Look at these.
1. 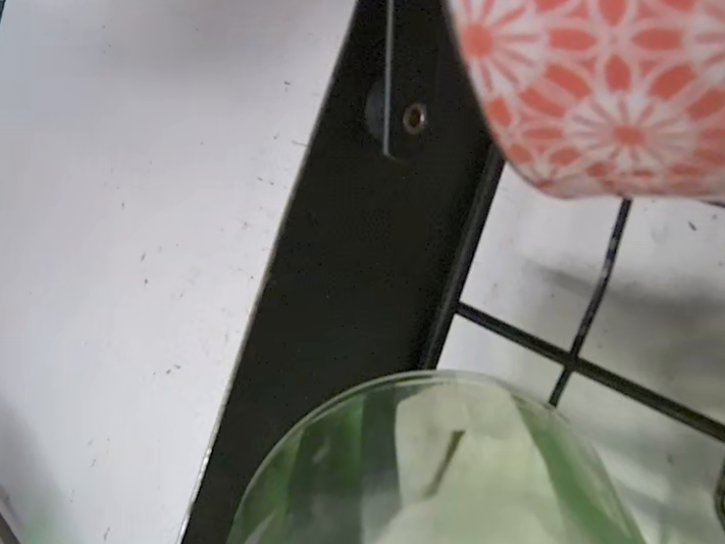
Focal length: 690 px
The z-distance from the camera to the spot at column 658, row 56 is 6 centimetres.
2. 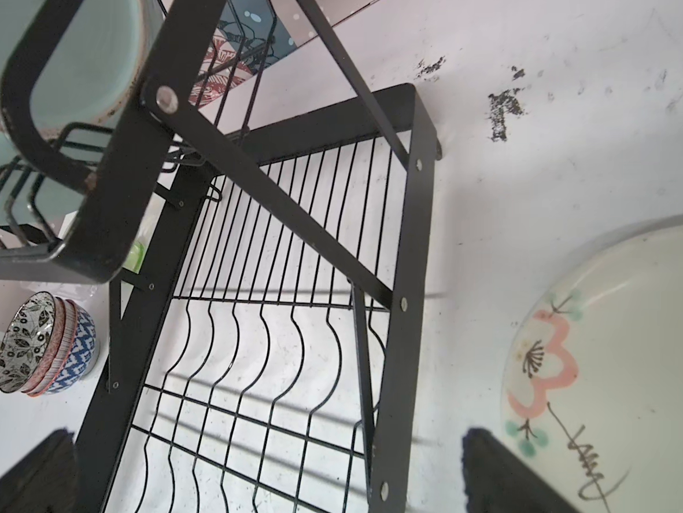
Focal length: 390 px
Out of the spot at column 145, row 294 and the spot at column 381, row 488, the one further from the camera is the spot at column 145, row 294.
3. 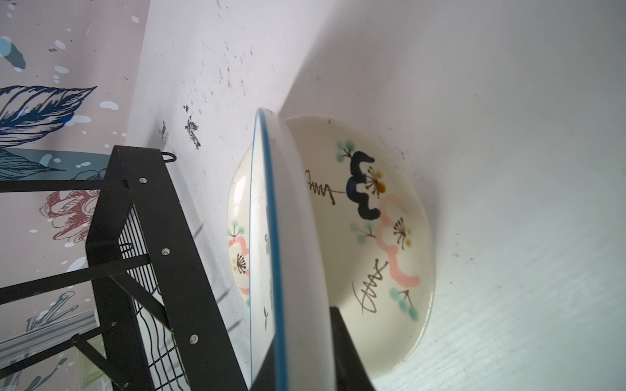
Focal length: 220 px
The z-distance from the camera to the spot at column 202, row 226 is 31 centimetres.
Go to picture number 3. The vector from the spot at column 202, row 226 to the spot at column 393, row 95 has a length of 28 centimetres.
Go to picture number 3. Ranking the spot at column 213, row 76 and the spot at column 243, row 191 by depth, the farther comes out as the spot at column 213, row 76.
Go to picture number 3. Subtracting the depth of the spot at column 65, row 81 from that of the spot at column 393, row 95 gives -24 centimetres.
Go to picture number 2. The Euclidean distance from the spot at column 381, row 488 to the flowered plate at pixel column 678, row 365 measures 15 centimetres.
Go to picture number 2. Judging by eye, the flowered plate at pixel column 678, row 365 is 23 centimetres from the camera.
